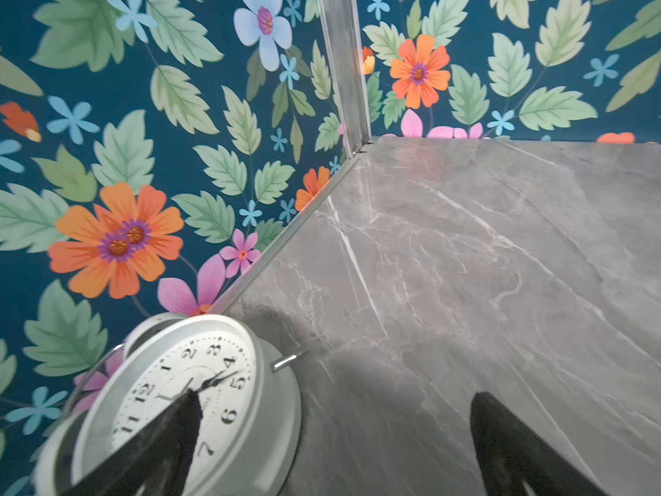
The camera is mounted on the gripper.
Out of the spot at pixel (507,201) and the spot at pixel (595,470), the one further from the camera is the spot at pixel (507,201).
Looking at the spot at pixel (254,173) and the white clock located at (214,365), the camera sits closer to the white clock located at (214,365).
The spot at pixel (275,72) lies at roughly 36 centimetres from the camera.
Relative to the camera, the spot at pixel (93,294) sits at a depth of 24 centimetres.
